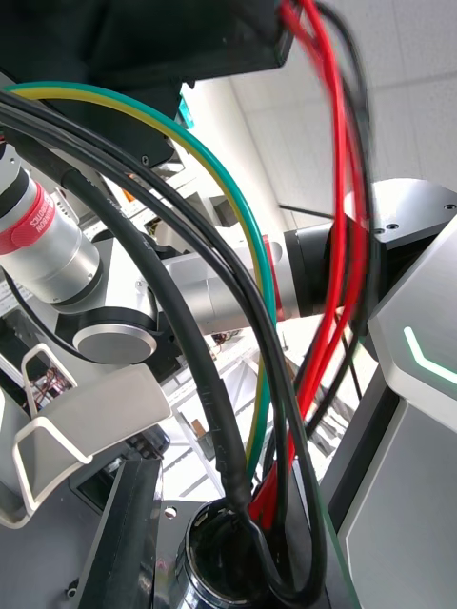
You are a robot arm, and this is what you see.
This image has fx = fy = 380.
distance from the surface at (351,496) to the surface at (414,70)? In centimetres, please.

207.4 centimetres.

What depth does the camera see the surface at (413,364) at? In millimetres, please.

179 millimetres.

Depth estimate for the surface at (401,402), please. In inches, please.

7.5 inches.

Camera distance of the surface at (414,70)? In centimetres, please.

169.7 centimetres.

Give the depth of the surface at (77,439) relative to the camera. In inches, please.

46.0 inches.

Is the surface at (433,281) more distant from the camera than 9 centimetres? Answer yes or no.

Yes.

